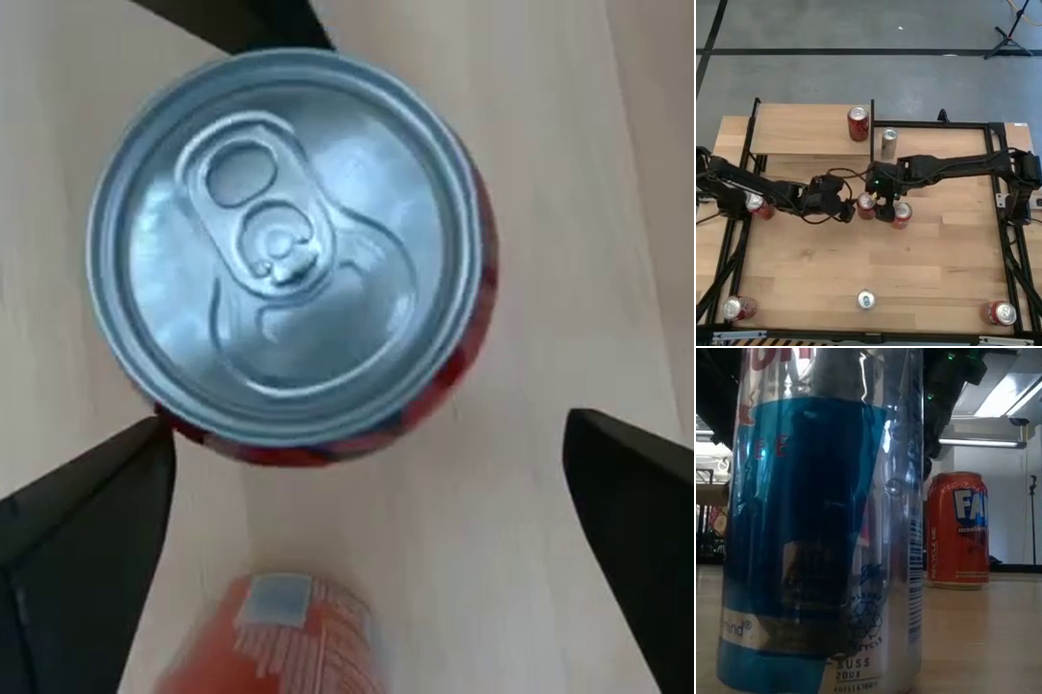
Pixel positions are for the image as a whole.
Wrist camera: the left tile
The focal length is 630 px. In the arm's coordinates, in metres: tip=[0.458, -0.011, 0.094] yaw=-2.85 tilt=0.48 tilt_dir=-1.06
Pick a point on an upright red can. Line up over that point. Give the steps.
Upright red can: pixel (286, 253)
Spot straight below the gripper: (367, 450)
Gap right in the picture ≈ -0.009 m
Gap up in the picture ≈ 0.028 m
Picture right, in the arm's axes = (cos(yaw), sin(yaw)) = (cos(-2.85), sin(-2.85)) = (-0.958, -0.287)
Picture up, in the arm's axes = (-sin(yaw), cos(yaw)) = (0.287, -0.958)
Move = gap right × picture right + gap up × picture up = -0.009 × (-0.958, -0.287) + 0.028 × (0.287, -0.958) = (0.017, -0.024) m
Target = tip + move = (0.458, -0.011) + (0.017, -0.024) = (0.475, -0.035) m
Length of the move = √(0.017² + (-0.024)²) = 0.029 m
Lined up already (within 0.02 m)? 0.029 ≥ 0.02, so no
